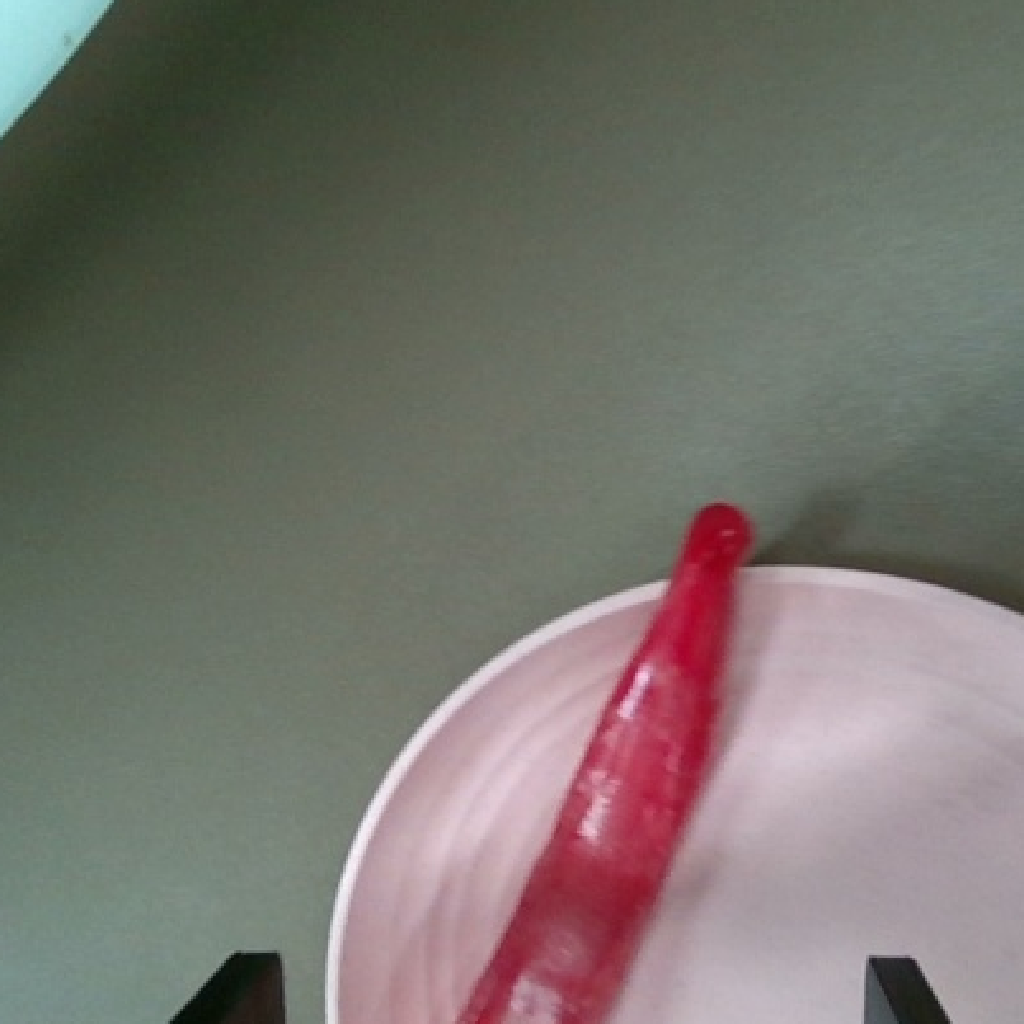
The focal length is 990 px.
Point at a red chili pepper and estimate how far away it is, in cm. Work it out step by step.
Location: (595, 837)
Edge pixels: (549, 833), (661, 888)
Span in the image = √((661 - 549)² + (888 - 833)²) = 125 px
Real span ≈ 2.5 cm
Distance = focal length · real span / span in the image = 990 · 2.5 / 125 = 19.8 cm
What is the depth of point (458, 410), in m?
0.218
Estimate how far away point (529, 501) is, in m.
0.215
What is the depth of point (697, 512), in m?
0.204
